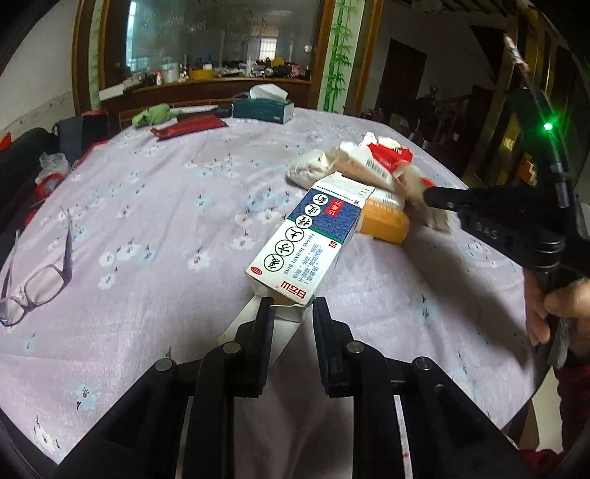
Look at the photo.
[INFO] closer: the spot at column 131, row 354 or the spot at column 318, row 155: the spot at column 131, row 354
[INFO] camera depth of the spot at column 252, row 125: 0.483 m
[INFO] lens-to-spot at column 302, row 262 distance: 0.110 m
[INFO] the spot at column 317, row 266 camera distance: 0.109 m
[INFO] distance from camera to the spot at column 377, row 345: 0.146 m
